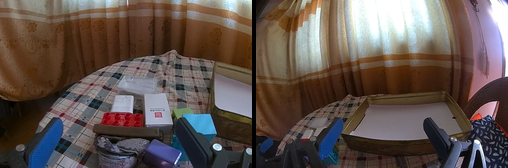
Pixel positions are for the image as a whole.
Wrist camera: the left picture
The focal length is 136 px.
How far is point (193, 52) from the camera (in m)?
0.498
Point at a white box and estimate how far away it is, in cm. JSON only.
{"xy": [158, 110], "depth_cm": 20.2}
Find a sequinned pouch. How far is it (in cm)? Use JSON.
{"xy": [118, 154], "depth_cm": 13.7}
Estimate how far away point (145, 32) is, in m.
0.594
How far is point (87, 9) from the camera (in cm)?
85.6
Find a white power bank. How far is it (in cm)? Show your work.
Pixel: (123, 104)
Edges: (113, 103), (133, 104)
Size in the image = sqrt((133 - 113)^2 + (104 - 103)^2) = 20 px
Actual size: about 3.5 cm
Depth = focal length * actual size / size in the image = 136 * 3.5 / 20 = 23.8 cm
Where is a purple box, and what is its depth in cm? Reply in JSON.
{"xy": [162, 156], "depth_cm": 12.1}
